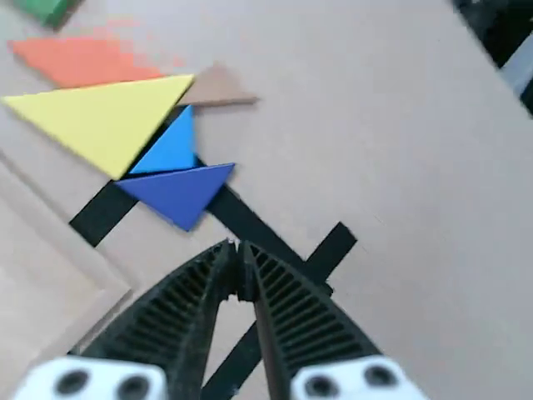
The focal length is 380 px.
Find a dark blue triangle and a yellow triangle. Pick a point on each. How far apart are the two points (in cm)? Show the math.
Dark blue triangle: pixel (178, 195), depth ≈ 20.9 cm
Yellow triangle: pixel (106, 122), depth ≈ 19.8 cm
Offset across the image ≈ 5.2 cm
Depth offset = 20.9 - 19.8 = 1.1 cm
Straight-line distance = √(offset across the image² + depth offset²) = √(5.2² + 1.1²) = 5.3 cm
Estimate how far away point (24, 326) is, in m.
0.20
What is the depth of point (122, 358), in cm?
8.0
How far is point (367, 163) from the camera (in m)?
0.24
